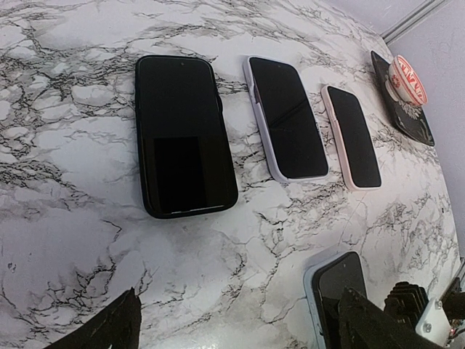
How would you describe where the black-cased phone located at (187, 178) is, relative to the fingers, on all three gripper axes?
left: 3.9cm, then up: 1.0cm, then forward: 10.7cm

